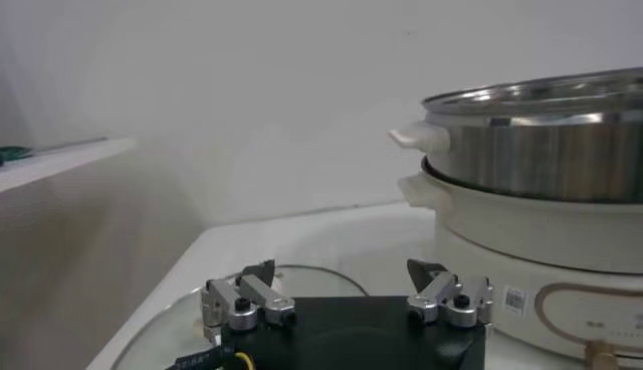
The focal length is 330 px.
point (512, 332) distance from lens: 0.291 meters
farther from camera (point (542, 95) vs point (169, 114)): point (169, 114)
camera range to point (598, 171): 0.216 meters
point (572, 51) z-depth: 0.619 meters
point (111, 331) depth from viewpoint: 0.783 meters
